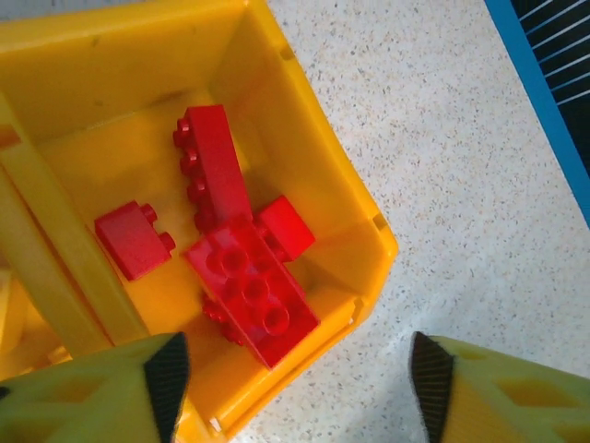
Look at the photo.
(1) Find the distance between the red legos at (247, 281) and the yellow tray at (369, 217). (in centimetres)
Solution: 6.3cm
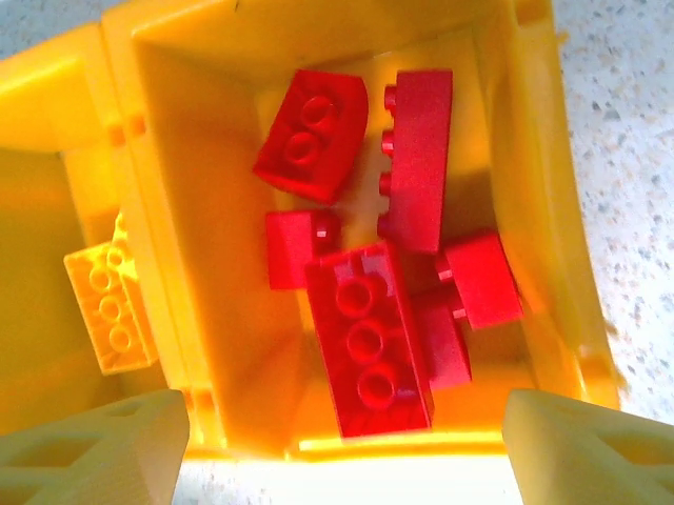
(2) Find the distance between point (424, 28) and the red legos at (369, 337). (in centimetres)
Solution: 11.6cm
